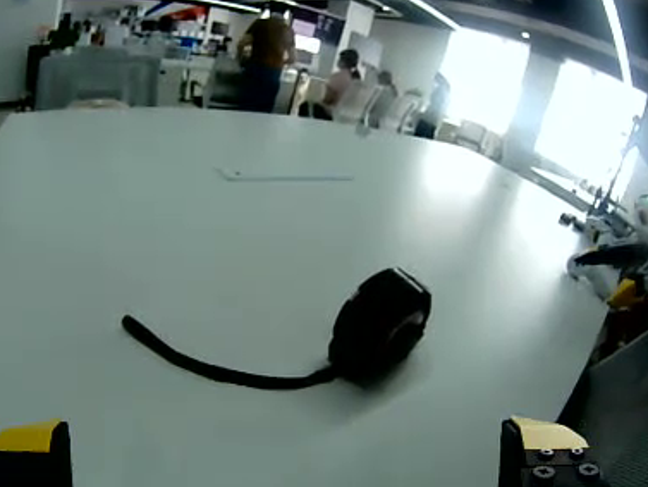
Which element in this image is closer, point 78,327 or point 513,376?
point 78,327

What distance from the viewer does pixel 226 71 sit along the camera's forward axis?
3070 mm

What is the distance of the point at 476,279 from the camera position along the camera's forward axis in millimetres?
533

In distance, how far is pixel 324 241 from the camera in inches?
19.90

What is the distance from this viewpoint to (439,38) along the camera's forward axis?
210.78 inches

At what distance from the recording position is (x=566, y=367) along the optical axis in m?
0.39

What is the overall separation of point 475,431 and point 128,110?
112.1 centimetres

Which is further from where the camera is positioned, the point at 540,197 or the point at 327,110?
the point at 327,110

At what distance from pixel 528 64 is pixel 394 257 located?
5.49 metres

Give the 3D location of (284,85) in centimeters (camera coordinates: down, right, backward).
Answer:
(-166.7, -40.0, -357.3)

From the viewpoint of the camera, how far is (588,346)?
44.2 cm

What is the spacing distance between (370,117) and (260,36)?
1.43 m

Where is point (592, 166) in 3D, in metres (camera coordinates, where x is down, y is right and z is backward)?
(-1.035, 3.581, -3.810)

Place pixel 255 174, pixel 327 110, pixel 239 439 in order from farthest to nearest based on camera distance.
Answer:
pixel 327 110, pixel 255 174, pixel 239 439

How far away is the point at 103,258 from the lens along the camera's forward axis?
1.110ft

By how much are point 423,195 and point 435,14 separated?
538.0cm

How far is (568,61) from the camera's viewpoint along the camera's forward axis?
383.4 cm

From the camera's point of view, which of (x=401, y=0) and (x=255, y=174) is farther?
(x=401, y=0)

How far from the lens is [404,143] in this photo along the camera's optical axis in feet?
4.84

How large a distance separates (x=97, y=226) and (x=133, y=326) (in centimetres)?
19.1

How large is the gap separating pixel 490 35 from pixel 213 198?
600.8cm

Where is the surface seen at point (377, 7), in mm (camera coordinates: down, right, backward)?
(-4603, 1106, -6021)

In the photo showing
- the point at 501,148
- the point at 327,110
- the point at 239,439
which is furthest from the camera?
the point at 501,148
